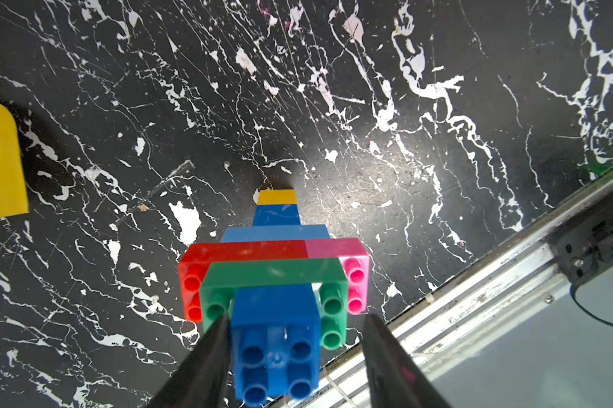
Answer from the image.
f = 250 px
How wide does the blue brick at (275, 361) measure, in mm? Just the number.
30
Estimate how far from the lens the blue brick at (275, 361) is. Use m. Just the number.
0.086
